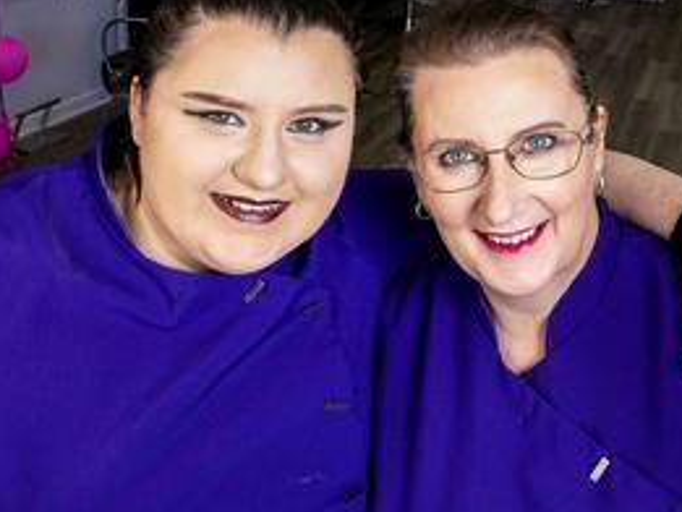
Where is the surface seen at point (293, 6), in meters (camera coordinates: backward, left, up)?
(-1.08, 0.06, 0.31)

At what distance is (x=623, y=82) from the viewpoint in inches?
288

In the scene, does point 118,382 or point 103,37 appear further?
point 103,37

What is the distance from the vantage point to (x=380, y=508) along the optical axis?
44.1 inches

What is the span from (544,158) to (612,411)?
1.00ft

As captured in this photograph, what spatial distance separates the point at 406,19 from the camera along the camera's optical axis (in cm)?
873

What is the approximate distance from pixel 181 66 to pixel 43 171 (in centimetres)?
25

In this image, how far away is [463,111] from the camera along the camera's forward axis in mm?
1109

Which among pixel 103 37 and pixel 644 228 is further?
pixel 103 37

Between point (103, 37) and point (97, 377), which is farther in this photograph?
point (103, 37)

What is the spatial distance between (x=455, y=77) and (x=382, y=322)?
1.12ft

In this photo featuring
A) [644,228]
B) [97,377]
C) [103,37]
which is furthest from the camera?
[103,37]

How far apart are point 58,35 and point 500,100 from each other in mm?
4819

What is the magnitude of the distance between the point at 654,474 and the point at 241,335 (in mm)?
478

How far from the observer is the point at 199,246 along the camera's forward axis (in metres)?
1.07

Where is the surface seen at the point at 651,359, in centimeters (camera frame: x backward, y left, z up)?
(-108, -36, -12)

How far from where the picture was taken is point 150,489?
102 cm

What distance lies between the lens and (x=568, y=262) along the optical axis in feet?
3.67

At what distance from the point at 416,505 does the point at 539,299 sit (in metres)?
0.29

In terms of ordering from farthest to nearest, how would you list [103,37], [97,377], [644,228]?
1. [103,37]
2. [644,228]
3. [97,377]

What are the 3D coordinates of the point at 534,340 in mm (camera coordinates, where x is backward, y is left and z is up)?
(-1151, -238, -102)

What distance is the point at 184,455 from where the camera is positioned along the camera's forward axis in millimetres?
1027

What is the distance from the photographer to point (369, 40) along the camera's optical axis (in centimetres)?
783
